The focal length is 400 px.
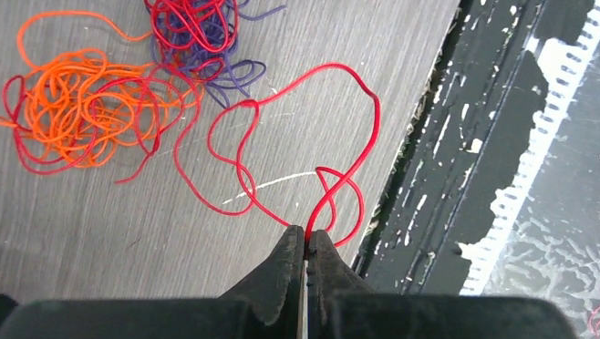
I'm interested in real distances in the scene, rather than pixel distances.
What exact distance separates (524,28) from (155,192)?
331 millimetres

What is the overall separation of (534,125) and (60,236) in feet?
1.34

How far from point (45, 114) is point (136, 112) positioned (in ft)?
0.19

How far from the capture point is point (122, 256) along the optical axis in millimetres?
317

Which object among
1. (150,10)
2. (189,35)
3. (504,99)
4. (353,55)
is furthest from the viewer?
(504,99)

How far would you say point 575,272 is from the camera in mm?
399

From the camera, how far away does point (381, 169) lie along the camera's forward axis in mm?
337

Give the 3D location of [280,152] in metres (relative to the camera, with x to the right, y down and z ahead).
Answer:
(-0.015, -0.013, 0.319)

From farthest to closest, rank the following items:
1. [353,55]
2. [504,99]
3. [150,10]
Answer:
[504,99] > [353,55] > [150,10]

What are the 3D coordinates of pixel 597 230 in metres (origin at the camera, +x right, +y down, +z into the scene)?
(0.305, 0.062, 0.390)

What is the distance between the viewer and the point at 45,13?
0.879ft

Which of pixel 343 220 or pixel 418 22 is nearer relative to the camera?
pixel 418 22

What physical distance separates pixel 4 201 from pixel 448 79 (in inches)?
14.04

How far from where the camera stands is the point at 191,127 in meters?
0.30

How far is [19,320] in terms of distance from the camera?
0.03 m

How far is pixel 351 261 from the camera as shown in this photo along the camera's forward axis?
1.164ft

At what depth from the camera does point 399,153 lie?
345 mm

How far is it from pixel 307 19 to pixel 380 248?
204 mm

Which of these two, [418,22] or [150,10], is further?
[418,22]

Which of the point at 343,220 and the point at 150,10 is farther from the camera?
the point at 343,220

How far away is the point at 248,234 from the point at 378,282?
0.13 m

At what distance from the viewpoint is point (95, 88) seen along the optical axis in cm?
28.2

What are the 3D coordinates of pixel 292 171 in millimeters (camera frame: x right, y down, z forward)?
(-6, 2, 324)
